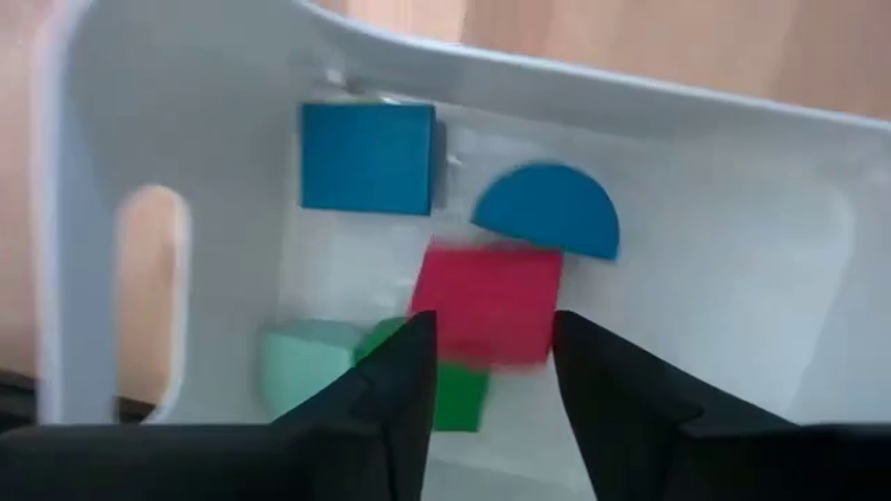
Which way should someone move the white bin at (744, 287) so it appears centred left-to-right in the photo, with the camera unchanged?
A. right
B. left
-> B
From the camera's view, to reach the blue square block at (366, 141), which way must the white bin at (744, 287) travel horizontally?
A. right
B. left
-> B
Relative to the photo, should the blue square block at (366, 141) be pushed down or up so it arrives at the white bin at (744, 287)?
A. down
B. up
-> A
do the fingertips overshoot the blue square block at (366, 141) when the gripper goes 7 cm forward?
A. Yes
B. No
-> A
